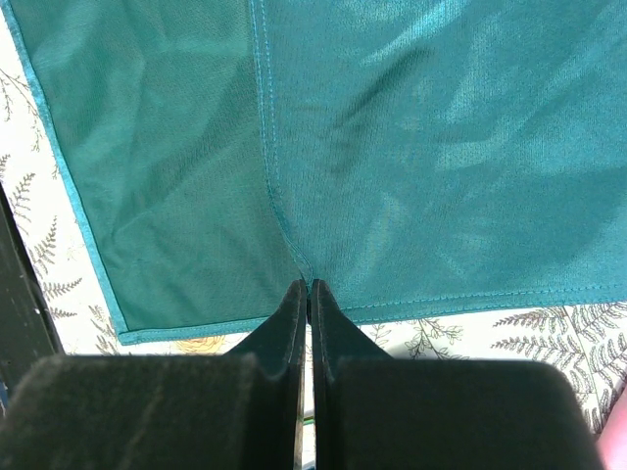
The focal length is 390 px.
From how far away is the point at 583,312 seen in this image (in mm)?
193

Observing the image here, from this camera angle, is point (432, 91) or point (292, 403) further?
point (432, 91)

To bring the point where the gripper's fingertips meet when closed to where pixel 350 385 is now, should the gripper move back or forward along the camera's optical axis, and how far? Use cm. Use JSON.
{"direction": "back", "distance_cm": 11.6}

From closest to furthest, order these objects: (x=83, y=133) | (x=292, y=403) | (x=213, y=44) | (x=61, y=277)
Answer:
(x=292, y=403) → (x=213, y=44) → (x=83, y=133) → (x=61, y=277)

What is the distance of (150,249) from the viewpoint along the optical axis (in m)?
0.235

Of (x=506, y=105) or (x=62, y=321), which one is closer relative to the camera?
(x=506, y=105)

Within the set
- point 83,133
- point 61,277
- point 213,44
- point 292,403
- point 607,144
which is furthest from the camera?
point 61,277

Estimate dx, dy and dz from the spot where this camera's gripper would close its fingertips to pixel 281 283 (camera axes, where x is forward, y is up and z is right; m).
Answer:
(0.074, -0.006, -0.017)

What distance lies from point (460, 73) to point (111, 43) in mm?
183

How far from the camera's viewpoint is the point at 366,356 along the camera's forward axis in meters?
0.077

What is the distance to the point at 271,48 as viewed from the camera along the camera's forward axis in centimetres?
18.7

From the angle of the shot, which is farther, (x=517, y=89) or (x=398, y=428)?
(x=517, y=89)

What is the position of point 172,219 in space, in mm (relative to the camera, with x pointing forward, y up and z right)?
(227, 12, -83)

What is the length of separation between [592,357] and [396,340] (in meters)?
0.100

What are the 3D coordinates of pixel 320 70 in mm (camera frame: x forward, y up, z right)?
(184, 81, 3)

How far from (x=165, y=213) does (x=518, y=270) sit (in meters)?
0.195

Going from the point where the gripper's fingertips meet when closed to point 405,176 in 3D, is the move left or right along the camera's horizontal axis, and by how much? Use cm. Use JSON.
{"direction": "right", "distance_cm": 4.6}

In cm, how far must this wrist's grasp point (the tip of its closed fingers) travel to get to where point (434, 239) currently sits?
7.8

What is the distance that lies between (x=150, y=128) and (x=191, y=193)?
0.042 metres

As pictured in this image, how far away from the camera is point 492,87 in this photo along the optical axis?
0.173 meters

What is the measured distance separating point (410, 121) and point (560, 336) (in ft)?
0.443

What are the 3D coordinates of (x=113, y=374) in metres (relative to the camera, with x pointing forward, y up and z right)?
(0.033, -0.012, -0.017)

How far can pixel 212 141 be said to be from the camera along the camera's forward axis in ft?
0.688

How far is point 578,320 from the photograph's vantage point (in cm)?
19.4

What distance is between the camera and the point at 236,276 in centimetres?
22.8

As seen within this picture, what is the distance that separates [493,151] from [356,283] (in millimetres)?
92

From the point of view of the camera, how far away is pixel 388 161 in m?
0.189
